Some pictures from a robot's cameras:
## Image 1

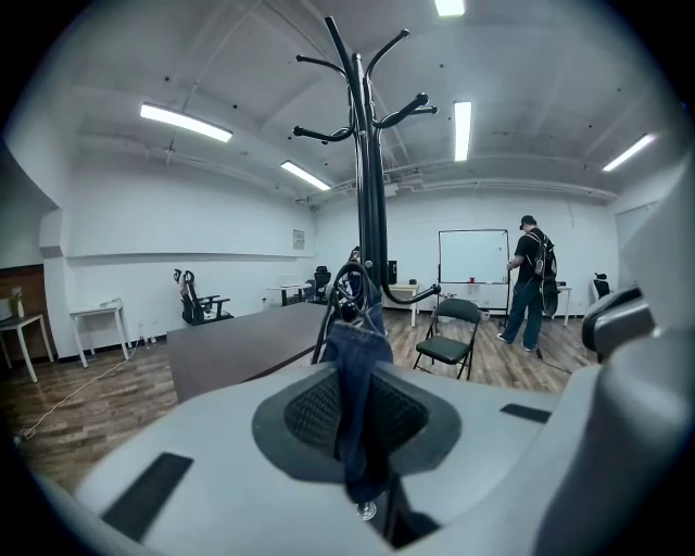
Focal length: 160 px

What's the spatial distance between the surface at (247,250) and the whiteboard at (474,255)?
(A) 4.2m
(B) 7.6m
(A) 4.2m
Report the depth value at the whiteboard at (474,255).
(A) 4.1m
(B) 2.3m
(B) 2.3m
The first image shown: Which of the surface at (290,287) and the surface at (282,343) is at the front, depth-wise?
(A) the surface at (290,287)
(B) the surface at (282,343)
(B) the surface at (282,343)
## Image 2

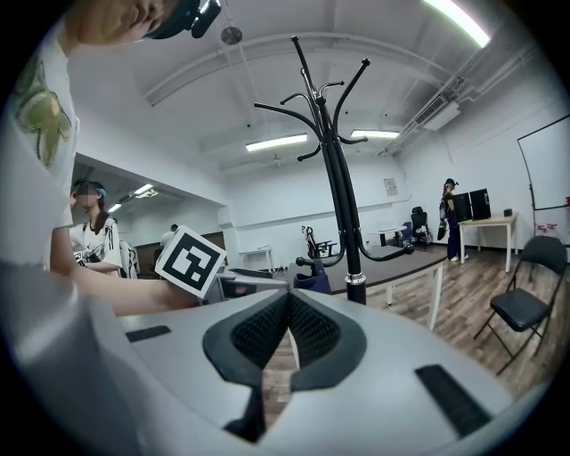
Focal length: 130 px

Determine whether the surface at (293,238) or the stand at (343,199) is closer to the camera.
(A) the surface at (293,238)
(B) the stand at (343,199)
(B) the stand at (343,199)
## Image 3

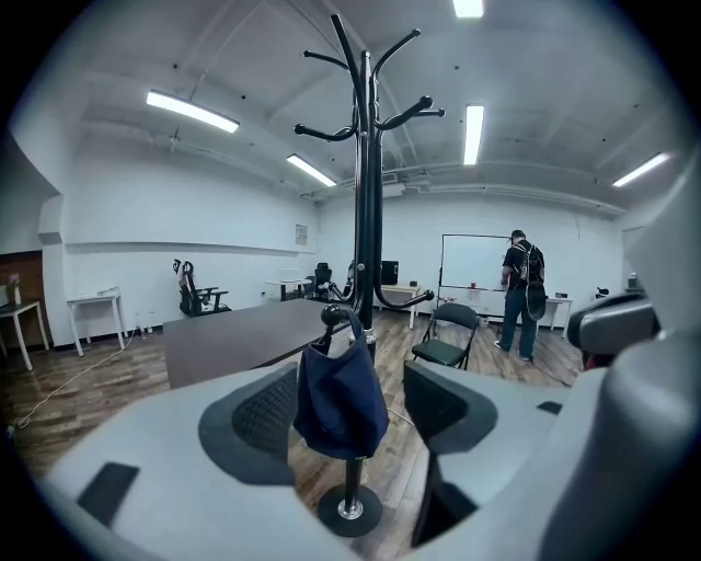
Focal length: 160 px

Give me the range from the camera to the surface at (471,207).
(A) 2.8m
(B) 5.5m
(A) 2.8m
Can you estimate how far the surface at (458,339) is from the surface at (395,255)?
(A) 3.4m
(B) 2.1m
(B) 2.1m
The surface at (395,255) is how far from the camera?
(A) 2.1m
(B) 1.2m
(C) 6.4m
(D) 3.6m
(D) 3.6m
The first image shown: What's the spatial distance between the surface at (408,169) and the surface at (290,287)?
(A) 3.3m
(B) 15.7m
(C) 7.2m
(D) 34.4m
(A) 3.3m
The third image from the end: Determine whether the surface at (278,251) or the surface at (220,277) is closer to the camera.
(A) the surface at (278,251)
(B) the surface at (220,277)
(B) the surface at (220,277)
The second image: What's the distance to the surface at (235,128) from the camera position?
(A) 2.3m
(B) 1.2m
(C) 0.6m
(A) 2.3m
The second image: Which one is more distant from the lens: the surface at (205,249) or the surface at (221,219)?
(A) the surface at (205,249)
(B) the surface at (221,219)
(B) the surface at (221,219)
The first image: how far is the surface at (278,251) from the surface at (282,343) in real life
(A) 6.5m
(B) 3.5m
(B) 3.5m
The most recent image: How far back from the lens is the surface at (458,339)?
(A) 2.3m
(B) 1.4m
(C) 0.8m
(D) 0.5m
(A) 2.3m
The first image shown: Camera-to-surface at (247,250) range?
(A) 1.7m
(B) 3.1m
(B) 3.1m
